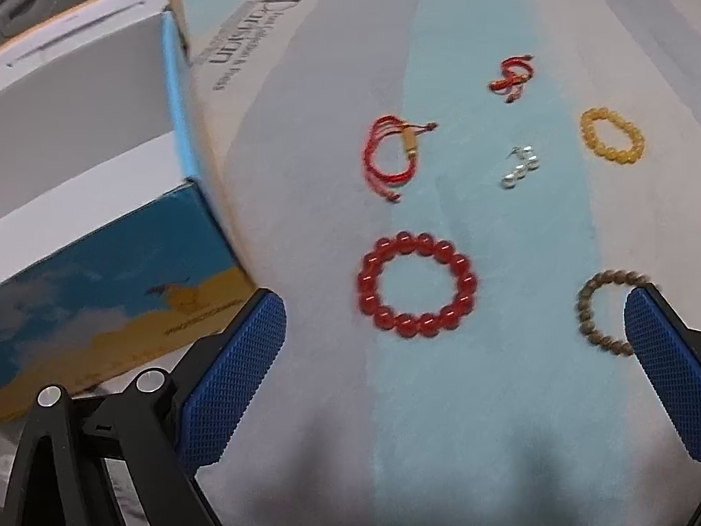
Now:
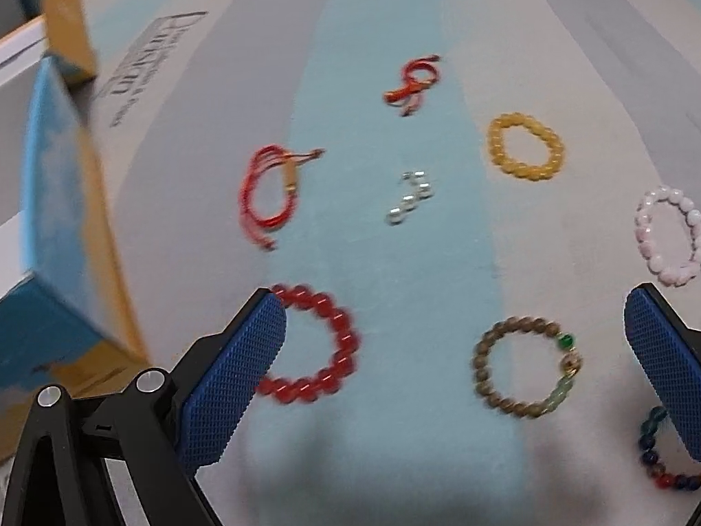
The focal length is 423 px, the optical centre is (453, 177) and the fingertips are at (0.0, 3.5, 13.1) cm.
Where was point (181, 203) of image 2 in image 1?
[301, 158]
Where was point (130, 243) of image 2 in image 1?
[248, 189]
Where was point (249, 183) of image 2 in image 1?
[371, 146]
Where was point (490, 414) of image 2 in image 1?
[592, 350]
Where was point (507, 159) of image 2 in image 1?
[599, 144]
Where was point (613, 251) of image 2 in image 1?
[687, 224]
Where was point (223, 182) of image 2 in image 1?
[343, 143]
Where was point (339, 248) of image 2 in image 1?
[457, 205]
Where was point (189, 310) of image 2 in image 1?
[315, 249]
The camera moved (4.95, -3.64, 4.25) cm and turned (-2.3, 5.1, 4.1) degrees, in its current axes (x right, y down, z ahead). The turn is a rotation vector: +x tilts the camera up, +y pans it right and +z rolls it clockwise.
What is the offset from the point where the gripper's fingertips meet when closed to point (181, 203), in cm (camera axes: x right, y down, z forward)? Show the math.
Same point in image 1: (301, 158)
Lens distortion: too large to triangulate
Estimated depth ≈ 26.5 cm
Right of the camera ≈ -20.1 cm
Down from the camera ≈ 1.9 cm
From the fingertips = (right, down, depth) − fingertips = (-20.1, 1.9, 26.5) − (0.0, 3.5, 13.1) = (-20.1, -1.6, 13.4) cm
Between the fingers? no
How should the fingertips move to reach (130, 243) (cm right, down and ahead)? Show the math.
Same point in image 1: (248, 189)
Lens distortion: too large to triangulate
Estimated depth ≈ 23.8 cm
Right of the camera ≈ -23.5 cm
Down from the camera ≈ 4.7 cm
From the fingertips = (right, down, depth) − fingertips = (-23.5, 4.7, 23.8) − (0.0, 3.5, 13.1) = (-23.5, 1.2, 10.7) cm
Between the fingers? no
